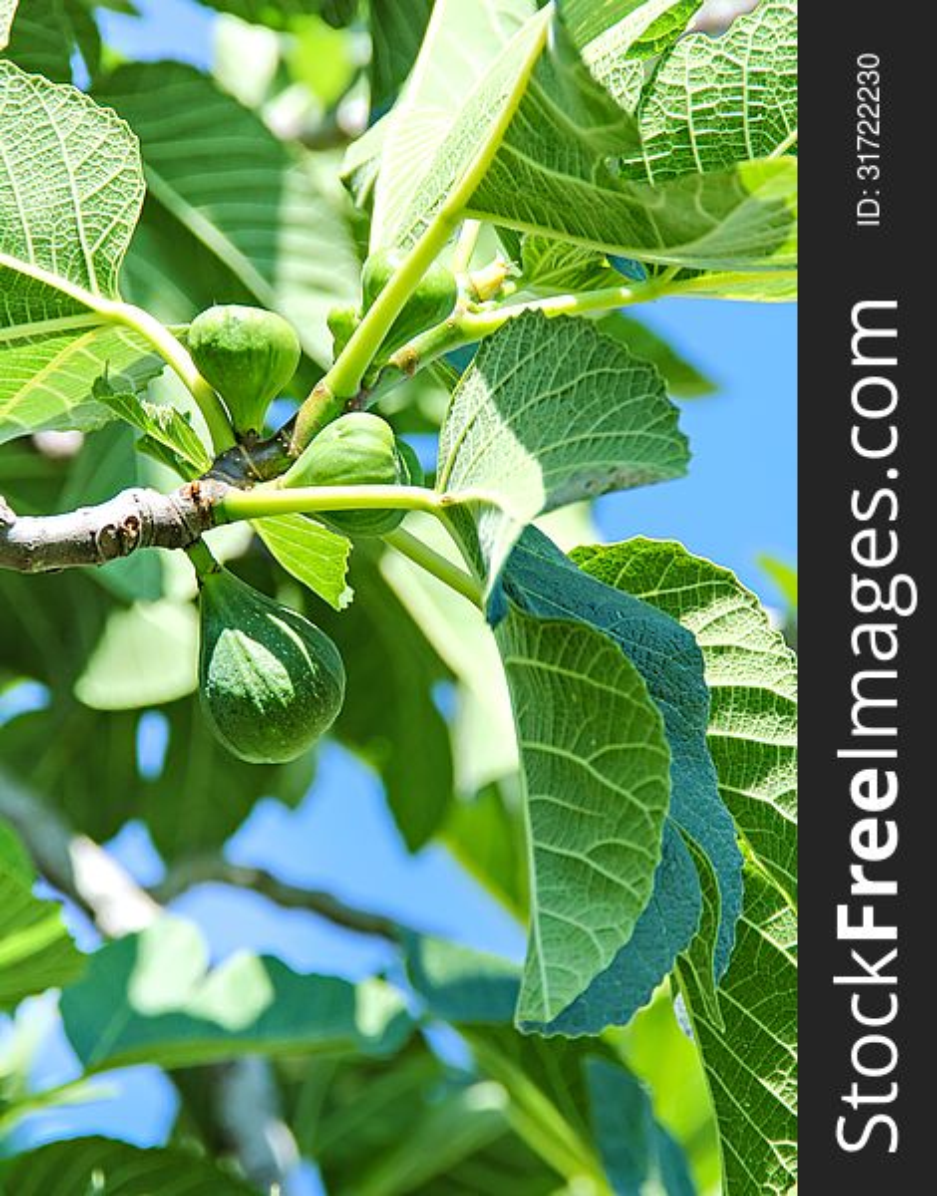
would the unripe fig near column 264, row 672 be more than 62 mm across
Nope

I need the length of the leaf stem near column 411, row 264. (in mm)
Approx. 121 mm

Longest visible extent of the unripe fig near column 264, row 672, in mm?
Approx. 50 mm

